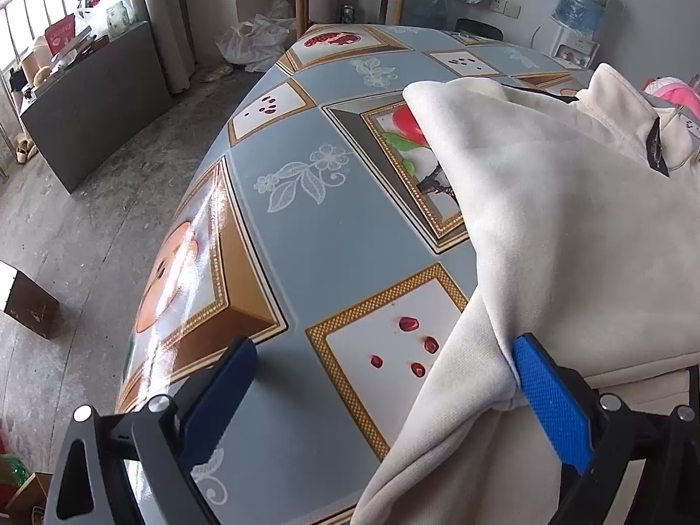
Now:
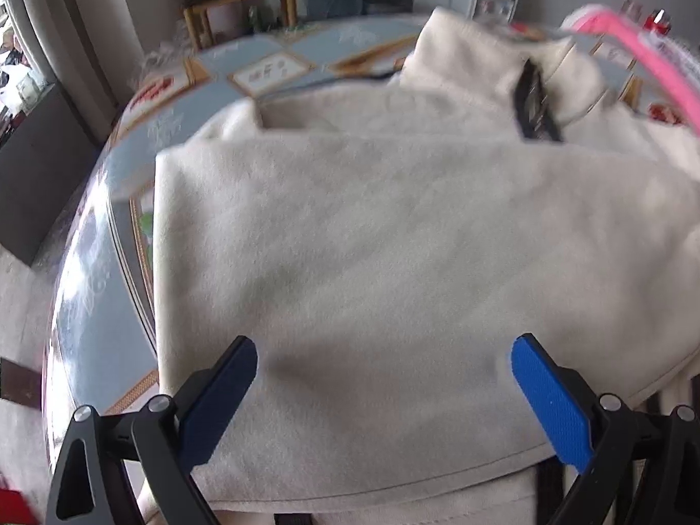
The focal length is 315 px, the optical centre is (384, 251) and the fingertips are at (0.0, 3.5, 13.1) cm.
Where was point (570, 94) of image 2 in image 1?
[672, 149]
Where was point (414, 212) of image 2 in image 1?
[618, 198]
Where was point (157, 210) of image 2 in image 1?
[445, 128]
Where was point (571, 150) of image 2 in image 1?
[682, 188]
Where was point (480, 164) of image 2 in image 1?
[643, 181]
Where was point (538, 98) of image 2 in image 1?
[657, 146]
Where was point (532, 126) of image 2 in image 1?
[655, 165]
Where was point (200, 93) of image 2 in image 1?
[403, 57]
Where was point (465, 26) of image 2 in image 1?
[624, 82]
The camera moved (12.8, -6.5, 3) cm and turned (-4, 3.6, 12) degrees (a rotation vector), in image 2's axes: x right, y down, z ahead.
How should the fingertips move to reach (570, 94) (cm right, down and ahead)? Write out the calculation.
Same point in image 1: (672, 149)
Lens distortion: too large to triangulate
Estimated depth ≈ 21.5 cm
Right of the camera ≈ 16.3 cm
Down from the camera ≈ -13.7 cm
From the fingertips = (right, down, depth) − fingertips = (16.3, -13.7, 21.5) − (0.0, 3.5, 13.1) = (16.3, -17.2, 8.4) cm
Between the fingers? no
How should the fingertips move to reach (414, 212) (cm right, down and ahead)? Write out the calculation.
Same point in image 1: (618, 198)
Lens distortion: too large to triangulate
Estimated depth ≈ 15.4 cm
Right of the camera = (x − centre x) × depth / focal length = (414 − 384) × 15.4 / 315 = 1.5 cm
Down from the camera = (y − centre y) × depth / focal length = (212 − 251) × 15.4 / 315 = -1.9 cm
From the fingertips = (right, down, depth) − fingertips = (1.5, -1.9, 15.4) − (0.0, 3.5, 13.1) = (1.5, -5.4, 2.3) cm
Between the fingers? no
